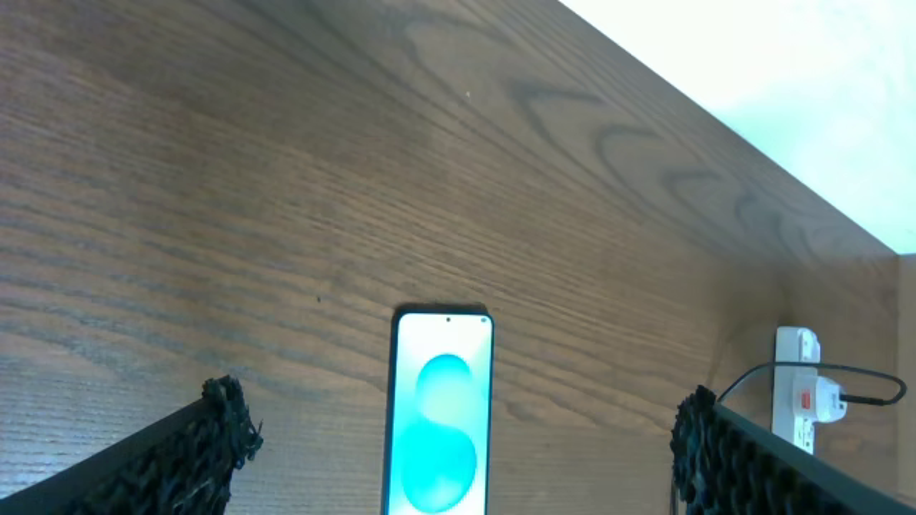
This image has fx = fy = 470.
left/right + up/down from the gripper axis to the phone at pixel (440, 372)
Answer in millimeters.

14 left, 129 down

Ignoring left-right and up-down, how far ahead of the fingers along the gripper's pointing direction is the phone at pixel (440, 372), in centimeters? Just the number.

16.9

